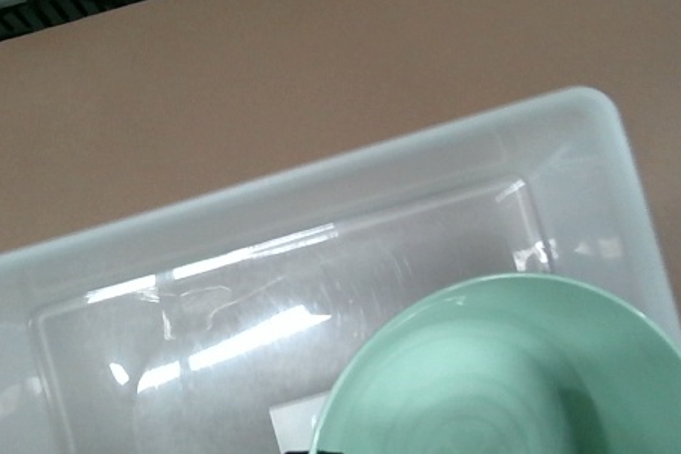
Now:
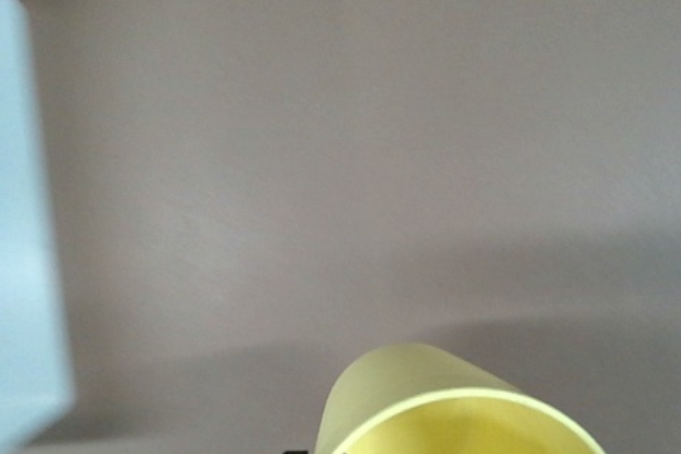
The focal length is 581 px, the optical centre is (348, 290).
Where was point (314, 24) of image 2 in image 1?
out of view
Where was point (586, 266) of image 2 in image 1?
out of view
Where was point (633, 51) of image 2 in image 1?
out of view
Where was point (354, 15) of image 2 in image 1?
out of view
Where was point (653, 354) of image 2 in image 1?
out of view
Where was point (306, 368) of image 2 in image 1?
out of view
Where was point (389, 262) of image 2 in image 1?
out of view
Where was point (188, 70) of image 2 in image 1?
out of view
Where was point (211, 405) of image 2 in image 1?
out of view
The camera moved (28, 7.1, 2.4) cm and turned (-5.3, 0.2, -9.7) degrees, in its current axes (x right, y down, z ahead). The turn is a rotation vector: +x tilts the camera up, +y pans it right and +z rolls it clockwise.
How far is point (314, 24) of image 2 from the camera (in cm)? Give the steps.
Same point in image 1: out of view, so can't triangulate
Depth by eye ≈ 29.1 cm
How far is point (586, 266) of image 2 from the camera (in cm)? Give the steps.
Same point in image 1: out of view, so can't triangulate
Depth by eye ≈ 29.2 cm
